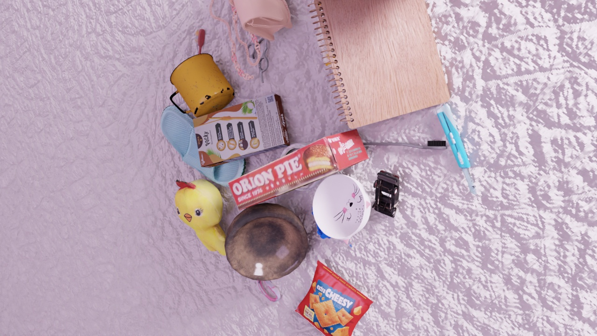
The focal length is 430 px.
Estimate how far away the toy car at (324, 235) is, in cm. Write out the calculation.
Endpoints: (311, 213), (352, 246)
True size ≈ 10.3 cm
Size in the image = √((352 - 311)² + (246 - 213)²) = 53 px
Distance from the camera = focal length · true size / size in the image = 430 · 10.3 / 53 = 83.6 cm
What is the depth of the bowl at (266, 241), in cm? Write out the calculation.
Endpoints: (225, 241), (308, 242)
True size ≈ 16.6 cm
Size in the image = √((308 - 225)² + (242 - 241)²) = 83 px
Distance from the camera = focal length · true size / size in the image = 430 · 16.6 / 83 = 86.0 cm
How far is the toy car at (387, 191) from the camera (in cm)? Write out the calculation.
Endpoints: (386, 171), (384, 214)
True size ≈ 7.3 cm
Size in the image = √((386 - 384)² + (214 - 171)²) = 43 px
Distance from the camera = focal length · true size / size in the image = 430 · 7.3 / 43 = 73.0 cm
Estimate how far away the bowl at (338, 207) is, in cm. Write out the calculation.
Endpoints: (342, 174), (342, 240)
True size ≈ 11.9 cm
Size in the image = 240 - 174 = 66 px
Distance from the camera = focal length · true size / size in the image = 430 · 11.9 / 66 = 77.5 cm
